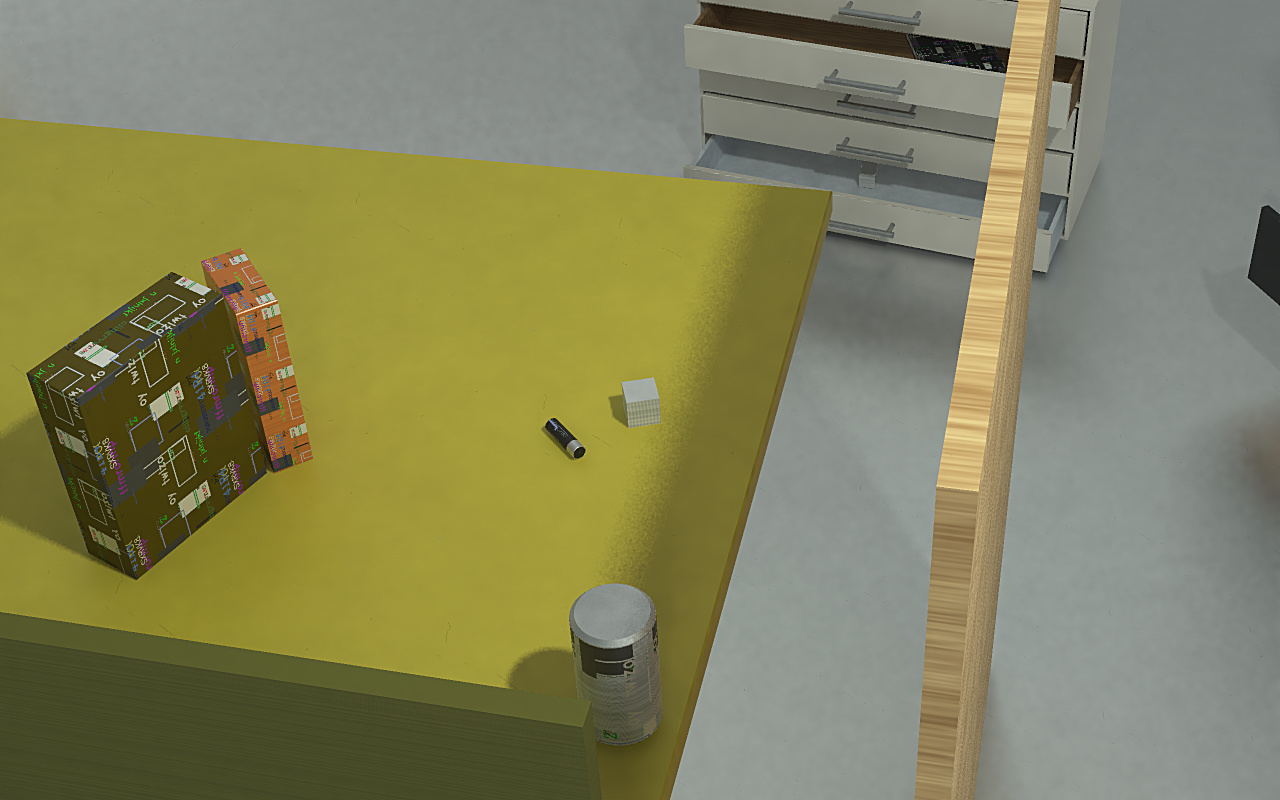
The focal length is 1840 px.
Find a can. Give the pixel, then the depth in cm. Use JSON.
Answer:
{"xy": [618, 662], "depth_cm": 137.9}

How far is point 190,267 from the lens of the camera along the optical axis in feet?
6.470

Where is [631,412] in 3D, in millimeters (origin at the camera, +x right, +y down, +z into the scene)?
(-8, 12, 1724)

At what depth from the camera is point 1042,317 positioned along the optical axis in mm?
3017

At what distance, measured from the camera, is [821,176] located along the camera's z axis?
10.982ft

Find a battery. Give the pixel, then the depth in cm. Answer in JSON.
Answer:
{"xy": [565, 438], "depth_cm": 170.9}

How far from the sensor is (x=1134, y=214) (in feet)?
10.574

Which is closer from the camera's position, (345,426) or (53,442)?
(53,442)

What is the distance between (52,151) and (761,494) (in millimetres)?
1124

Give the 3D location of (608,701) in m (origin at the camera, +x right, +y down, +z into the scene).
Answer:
(-0.024, 0.230, 1.409)

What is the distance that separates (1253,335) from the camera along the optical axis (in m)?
2.953

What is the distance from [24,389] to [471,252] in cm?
47.5

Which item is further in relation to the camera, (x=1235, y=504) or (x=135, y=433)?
(x=1235, y=504)

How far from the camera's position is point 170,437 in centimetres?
158.7

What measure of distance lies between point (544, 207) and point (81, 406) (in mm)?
673

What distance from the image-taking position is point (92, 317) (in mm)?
1913

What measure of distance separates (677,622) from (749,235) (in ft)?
1.835

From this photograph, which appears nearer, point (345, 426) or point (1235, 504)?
point (345, 426)

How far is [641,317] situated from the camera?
1864mm
